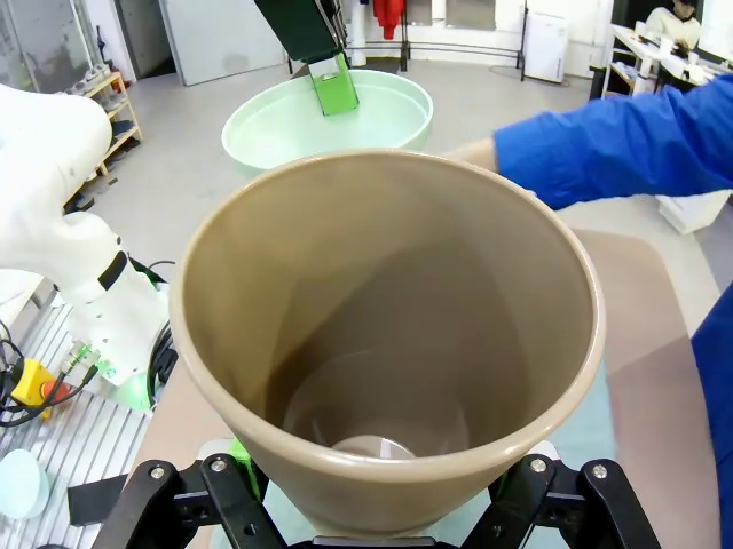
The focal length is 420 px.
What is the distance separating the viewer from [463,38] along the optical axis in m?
3.10

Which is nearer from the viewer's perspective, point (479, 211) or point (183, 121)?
point (479, 211)

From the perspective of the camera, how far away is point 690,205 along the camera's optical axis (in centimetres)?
163.6

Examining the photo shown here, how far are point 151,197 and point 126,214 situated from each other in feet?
0.61

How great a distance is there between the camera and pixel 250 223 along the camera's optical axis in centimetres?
9.7

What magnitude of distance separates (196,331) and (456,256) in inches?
2.78

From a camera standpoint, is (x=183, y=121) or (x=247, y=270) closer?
(x=247, y=270)

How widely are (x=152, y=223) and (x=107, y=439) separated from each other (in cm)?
180.4

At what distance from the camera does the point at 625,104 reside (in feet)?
1.01

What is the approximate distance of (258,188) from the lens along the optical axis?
9.5cm

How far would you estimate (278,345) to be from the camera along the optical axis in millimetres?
126

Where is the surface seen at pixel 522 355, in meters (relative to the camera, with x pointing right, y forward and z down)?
(0.039, 0.101, 0.018)

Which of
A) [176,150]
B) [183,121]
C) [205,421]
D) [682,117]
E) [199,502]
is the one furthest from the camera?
[183,121]

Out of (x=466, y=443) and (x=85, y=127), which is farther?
(x=85, y=127)

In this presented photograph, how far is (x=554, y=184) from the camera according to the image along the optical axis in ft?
1.17

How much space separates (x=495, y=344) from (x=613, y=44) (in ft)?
10.38

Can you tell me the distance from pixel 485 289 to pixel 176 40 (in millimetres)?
4124

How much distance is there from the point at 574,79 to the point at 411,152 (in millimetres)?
3935

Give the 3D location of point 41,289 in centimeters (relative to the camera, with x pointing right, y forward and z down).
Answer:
(-70.0, 68.6, 1.0)

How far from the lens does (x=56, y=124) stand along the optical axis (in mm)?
360

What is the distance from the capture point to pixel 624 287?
458 millimetres

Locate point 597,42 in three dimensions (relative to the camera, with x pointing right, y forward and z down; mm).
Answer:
(1970, 2821, -2118)

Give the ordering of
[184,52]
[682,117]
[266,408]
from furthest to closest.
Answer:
[184,52]
[682,117]
[266,408]
